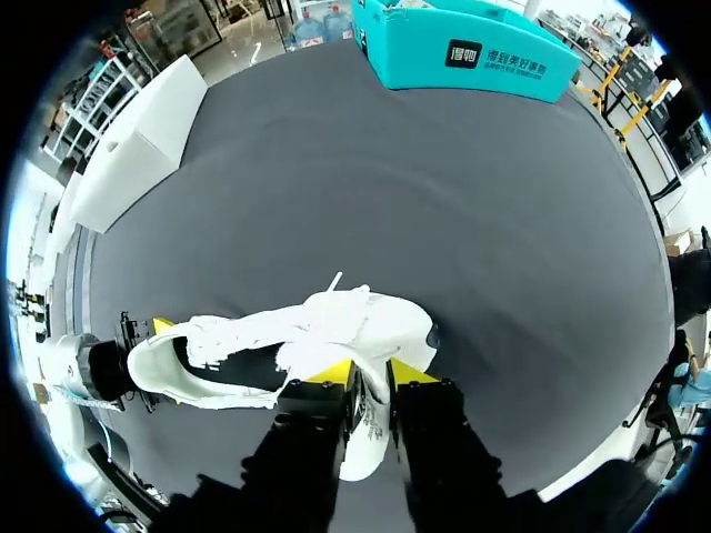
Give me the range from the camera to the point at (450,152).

10.3 in.

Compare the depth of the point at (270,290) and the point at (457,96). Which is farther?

The point at (457,96).

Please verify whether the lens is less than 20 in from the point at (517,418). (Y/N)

Y.

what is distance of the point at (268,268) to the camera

9.5 in.

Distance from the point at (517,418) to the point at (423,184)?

11.8 in.

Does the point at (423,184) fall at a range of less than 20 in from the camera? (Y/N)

Y.

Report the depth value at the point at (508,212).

9.6 in.

